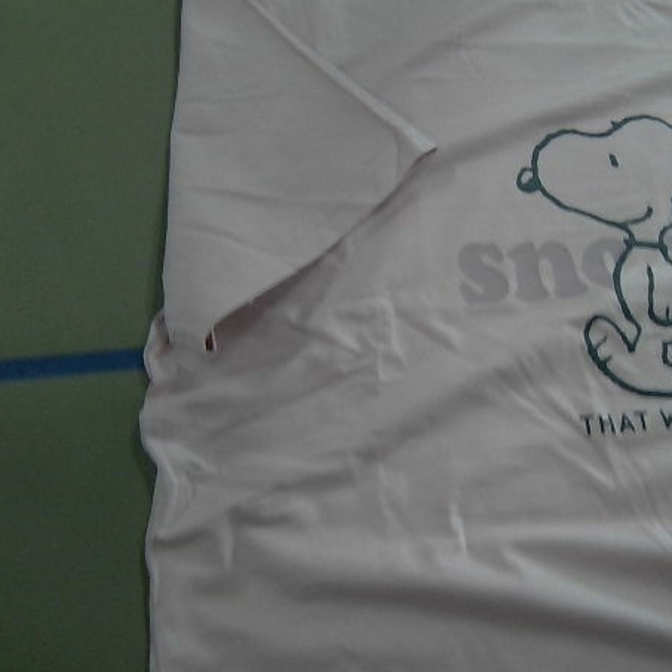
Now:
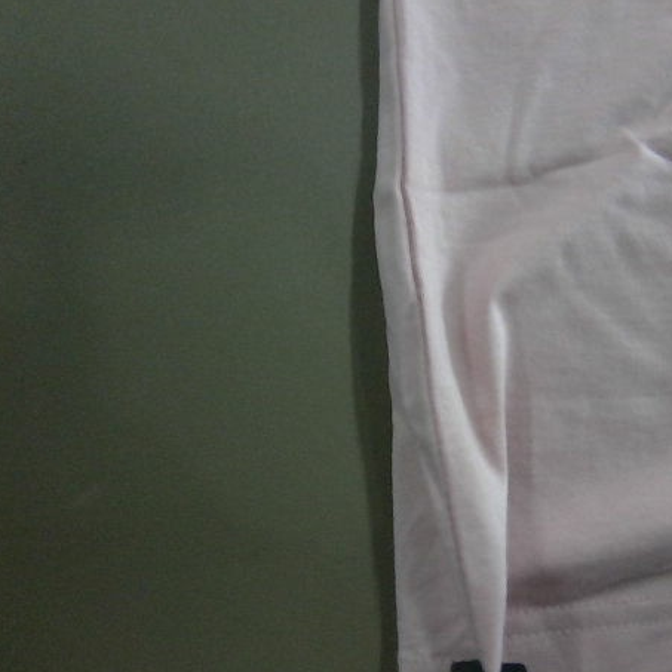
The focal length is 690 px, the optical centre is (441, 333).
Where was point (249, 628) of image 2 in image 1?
out of view
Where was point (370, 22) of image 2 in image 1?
out of view
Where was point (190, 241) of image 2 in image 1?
out of view
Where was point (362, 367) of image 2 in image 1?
out of view
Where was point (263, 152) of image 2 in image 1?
out of view
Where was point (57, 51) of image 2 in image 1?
out of view
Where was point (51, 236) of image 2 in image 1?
out of view
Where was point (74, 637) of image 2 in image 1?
out of view
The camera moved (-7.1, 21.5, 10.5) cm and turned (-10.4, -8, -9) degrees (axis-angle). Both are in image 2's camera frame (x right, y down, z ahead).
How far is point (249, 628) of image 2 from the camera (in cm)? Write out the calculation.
Match in image 1: out of view, so can't triangulate
Depth by eye ≈ 16.6 cm
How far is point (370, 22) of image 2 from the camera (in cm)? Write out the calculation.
Match in image 1: out of view, so can't triangulate
Depth by eye ≈ 18.7 cm
